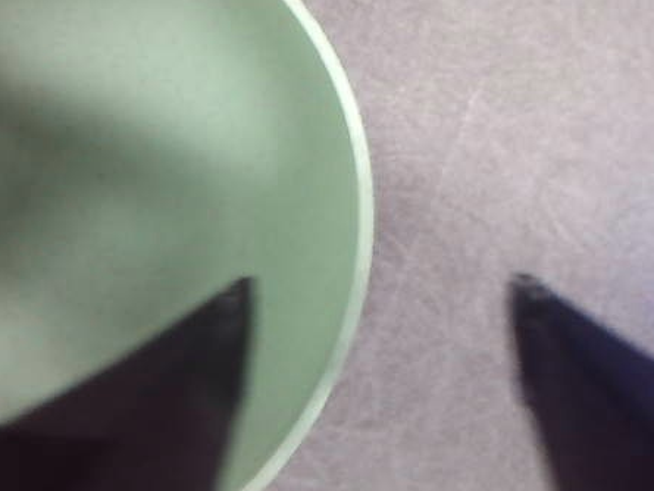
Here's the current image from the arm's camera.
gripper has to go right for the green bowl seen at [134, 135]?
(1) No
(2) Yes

(1)

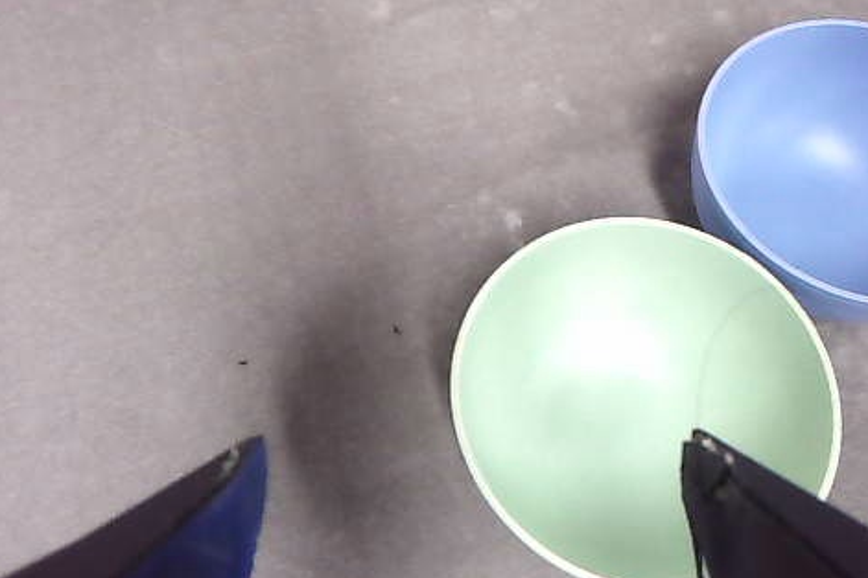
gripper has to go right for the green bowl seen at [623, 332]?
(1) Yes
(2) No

(1)

